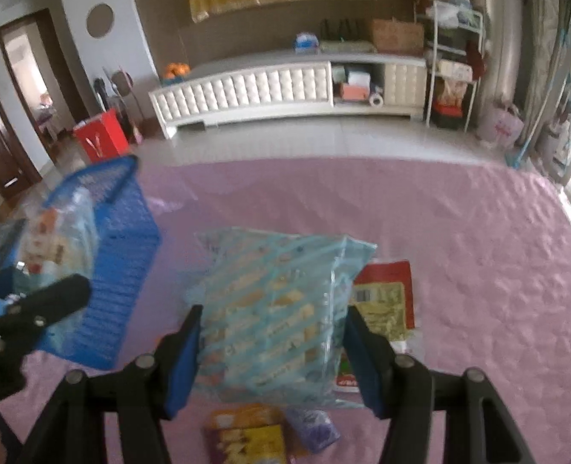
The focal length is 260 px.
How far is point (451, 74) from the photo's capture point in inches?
41.17

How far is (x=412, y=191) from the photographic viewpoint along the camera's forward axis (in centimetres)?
34.7

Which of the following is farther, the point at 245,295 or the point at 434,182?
the point at 434,182

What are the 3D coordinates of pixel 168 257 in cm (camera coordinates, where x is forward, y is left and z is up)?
(31.9, 15.4, -3.4)

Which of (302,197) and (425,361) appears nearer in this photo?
(425,361)

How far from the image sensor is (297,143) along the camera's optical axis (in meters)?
1.320

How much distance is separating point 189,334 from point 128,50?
2211 millimetres

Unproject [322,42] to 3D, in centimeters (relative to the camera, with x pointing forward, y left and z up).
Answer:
(117.5, -21.9, 106.6)

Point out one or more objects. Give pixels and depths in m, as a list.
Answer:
- striped bag (273, 315): 0.086 m

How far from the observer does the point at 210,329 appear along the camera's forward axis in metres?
0.089

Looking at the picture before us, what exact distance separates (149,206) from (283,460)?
16.13 inches

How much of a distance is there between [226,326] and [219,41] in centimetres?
192.4

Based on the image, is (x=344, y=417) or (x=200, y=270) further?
(x=200, y=270)

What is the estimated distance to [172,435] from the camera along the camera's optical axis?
0.562 ft

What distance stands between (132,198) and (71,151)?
308.4cm

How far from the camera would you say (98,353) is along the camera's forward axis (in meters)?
0.207

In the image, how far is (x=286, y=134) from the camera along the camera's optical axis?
140.1cm

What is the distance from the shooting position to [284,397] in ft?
0.253
